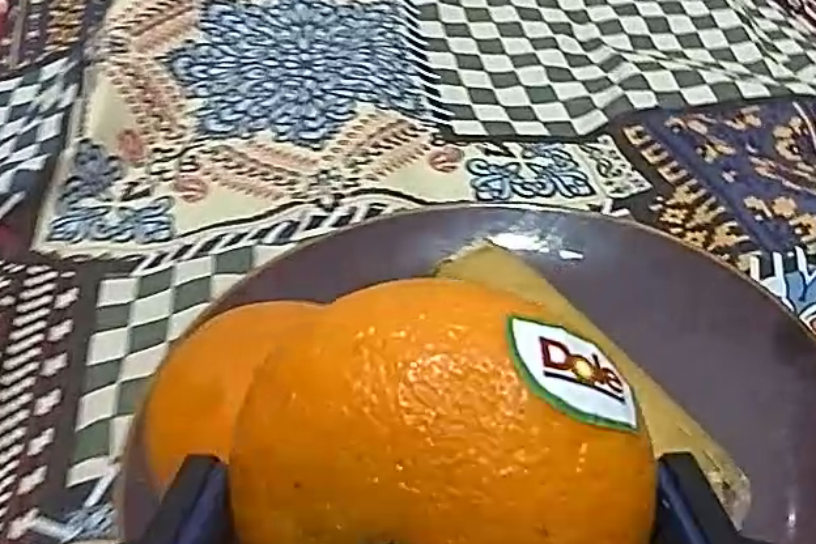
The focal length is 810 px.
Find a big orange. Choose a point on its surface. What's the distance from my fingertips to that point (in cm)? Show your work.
Where the fingertips would meet: pixel (442, 474), depth: about 13.1 cm
Big orange: pixel (443, 515), depth: about 8.9 cm
Ahead = object depth - fingertip depth = 8.9 - 13.1 = -4.2 cm
Right of the fingertips: about 0.0 cm
Down from the fingertips: about -0.6 cm
Total distance = sqrt(ahead^2 + right^2 + down^2) = sqrt((-4.2)^2 + 0.0^2 + (-0.6)^2) = 4.2 cm
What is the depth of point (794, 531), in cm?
18.1
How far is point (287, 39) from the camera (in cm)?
38.9
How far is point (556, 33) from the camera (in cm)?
42.4
